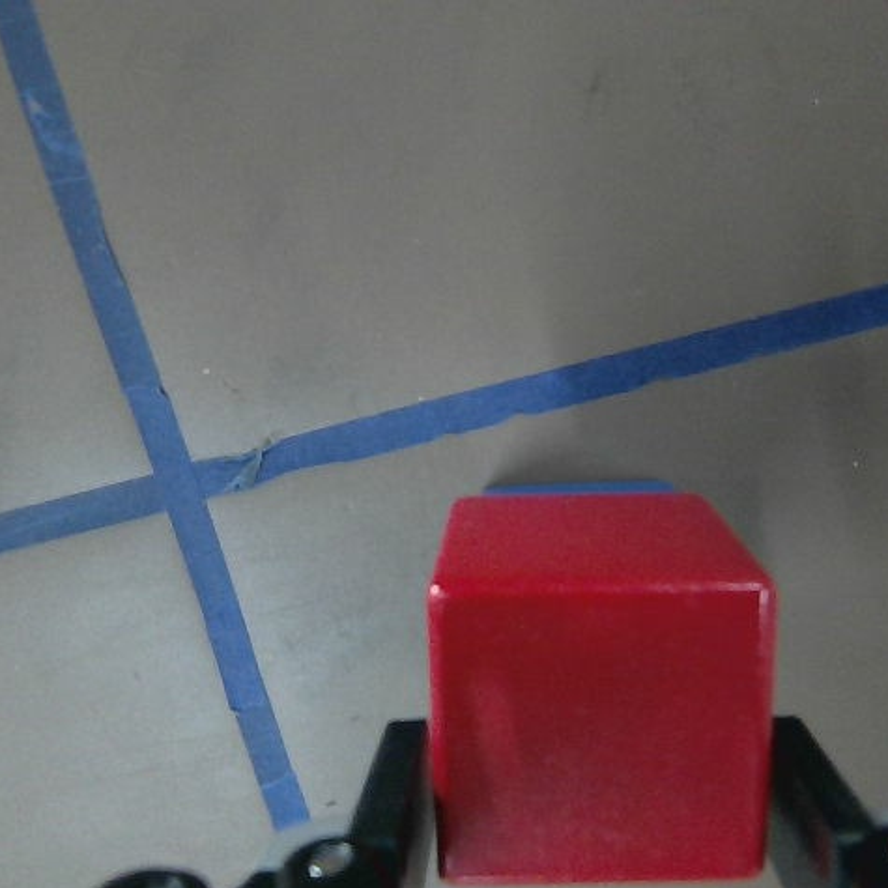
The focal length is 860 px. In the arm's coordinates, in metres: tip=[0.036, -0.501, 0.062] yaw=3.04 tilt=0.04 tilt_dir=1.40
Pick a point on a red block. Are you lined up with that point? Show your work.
Red block: at (601, 625)
Spot straight below the gripper: (593, 767)
Error right in the image: about -0.001 m
Error up in the image: about 0.037 m
Image right, in the arm's axes = (cos(yaw), sin(yaw)) = (cos(3.04), sin(3.04)) = (-0.995, 0.101)
Image up, in the arm's axes = (-sin(yaw), cos(yaw)) = (-0.101, -0.995)
Move = error right * image right + error up * image up = -0.001 * (-0.995, 0.101) + 0.037 * (-0.101, -0.995) = (-0.003, -0.037) m
Target = tip + move = (0.036, -0.501) + (-0.003, -0.037) = (0.033, -0.538) m
Length of the move = sqrt((-0.003)^2 + (-0.037)^2) = 0.037 m
Lined up (within 0.02 m)? 0.037 >= 0.02, so no
